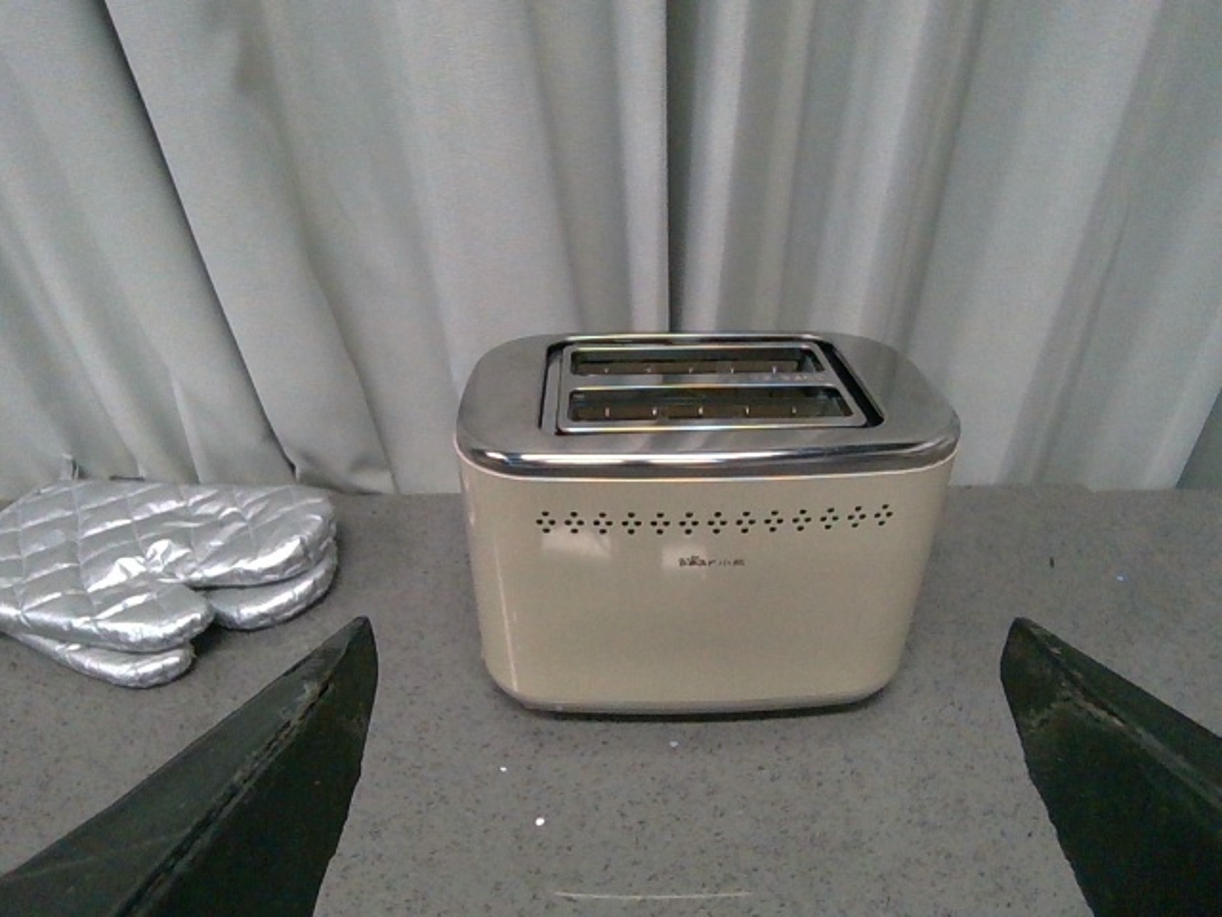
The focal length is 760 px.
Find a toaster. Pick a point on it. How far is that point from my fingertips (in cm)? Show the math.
Where the fingertips would meet: at (671, 638), depth ≈ 10.0 cm
Toaster: at (701, 511), depth ≈ 35.0 cm
Forward = object depth - fingertip depth = 35.0 - 10.0 = 25.0 cm
Right of the fingertips ≈ 3.3 cm
Down from the fingertips ≈ -0.2 cm
Total distance = √(forward² + right² + down²) = √(25.0² + 3.3² + (-0.2)²) = 25.2 cm
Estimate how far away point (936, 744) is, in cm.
42.2
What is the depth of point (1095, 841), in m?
0.083
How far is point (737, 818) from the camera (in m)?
0.384
